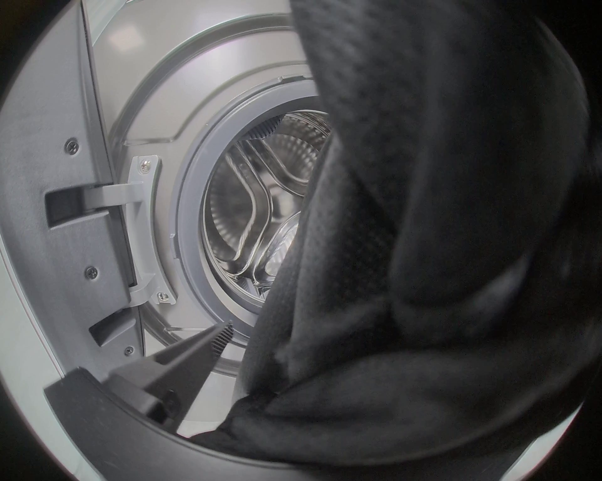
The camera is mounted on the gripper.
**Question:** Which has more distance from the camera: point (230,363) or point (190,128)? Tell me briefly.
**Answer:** Point (230,363) is deeper.

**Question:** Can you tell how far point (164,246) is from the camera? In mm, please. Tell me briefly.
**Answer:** Looks like 113mm.

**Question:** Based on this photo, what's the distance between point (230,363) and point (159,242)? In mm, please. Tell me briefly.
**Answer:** Around 176mm, point to point.

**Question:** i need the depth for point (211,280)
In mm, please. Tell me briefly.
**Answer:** Roughly 142mm from the viewpoint.

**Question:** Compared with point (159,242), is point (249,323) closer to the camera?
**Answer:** No

